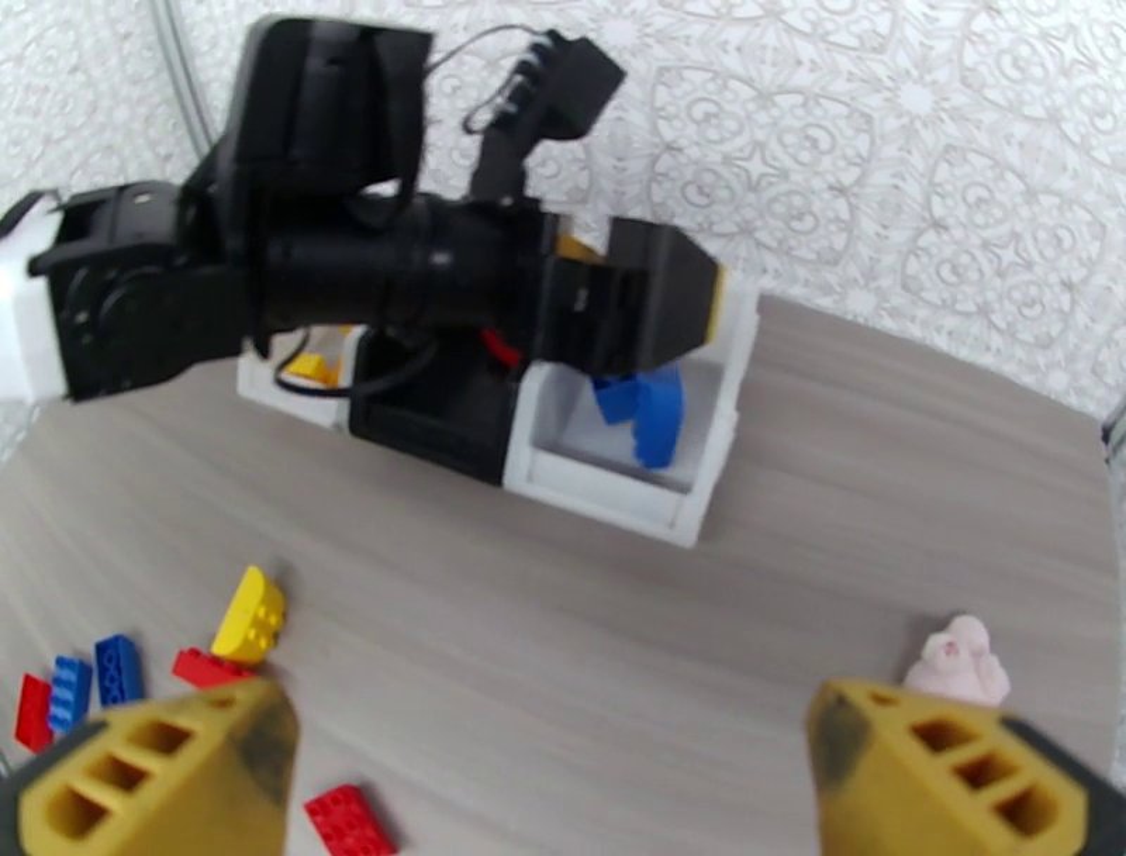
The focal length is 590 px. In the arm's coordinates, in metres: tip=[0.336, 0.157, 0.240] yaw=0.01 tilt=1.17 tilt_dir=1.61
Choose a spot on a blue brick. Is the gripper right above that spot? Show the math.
Blue brick: at (114, 655)
Where the gripper would land: (594, 798)
Gap right in the image ≈ -0.331 m
Gap up in the image ≈ 0.049 m
Image right, in the arm's axes = (cos(yaw), sin(yaw)) = (cos(0.01), sin(0.01)) = (1.000, 0.010)
Image up, in the arm's axes = (-sin(yaw), cos(yaw)) = (-0.010, 1.000)
Move = gap right × image right + gap up × image up = -0.331 × (1.000, 0.010) + 0.049 × (-0.010, 1.000) = (-0.331, 0.046) m
Goal = tip + move = (0.336, 0.157) + (-0.331, 0.046) = (0.005, 0.203) m
Distance to move = √((-0.331)² + 0.046²) = 0.334 m
Lined up (within 0.02 m)? 0.334 ≥ 0.02, so no
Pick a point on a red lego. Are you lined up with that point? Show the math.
Red lego: at (349, 831)
Where the gripper would land: (594, 798)
Gap right in the image ≈ -0.128 m
Gap up in the image ≈ -0.030 m
Image right, in the arm's axes = (cos(yaw), sin(yaw)) = (cos(0.01), sin(0.01)) = (1.000, 0.010)
Image up, in the arm's axes = (-sin(yaw), cos(yaw)) = (-0.010, 1.000)
Move = gap right × image right + gap up × image up = -0.128 × (1.000, 0.010) + (-0.030) × (-0.010, 1.000) = (-0.128, -0.031) m
Goal = tip + move = (0.336, 0.157) + (-0.128, -0.031) = (0.208, 0.126) m
Distance to move = √((-0.128)² + (-0.031)²) = 0.132 m
Lined up (within 0.02 m)? 0.132 ≥ 0.02, so no
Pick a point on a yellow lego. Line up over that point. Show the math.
Yellow lego: at (255, 613)
Where the gripper would land: (594, 798)
Gap right in the image ≈ -0.200 m
Gap up in the image ≈ 0.094 m
Image right, in the arm's axes = (cos(yaw), sin(yaw)) = (cos(0.01), sin(0.01)) = (1.000, 0.010)
Image up, in the arm's axes = (-sin(yaw), cos(yaw)) = (-0.010, 1.000)
Move = gap right × image right + gap up × image up = -0.200 × (1.000, 0.010) + 0.094 × (-0.010, 1.000) = (-0.201, 0.092) m
Goal = tip + move = (0.336, 0.157) + (-0.201, 0.092) = (0.135, 0.249) m
Distance to move = √((-0.201)² + 0.092²) = 0.221 m
Lined up already (within 0.02 m)? 0.221 ≥ 0.02, so no
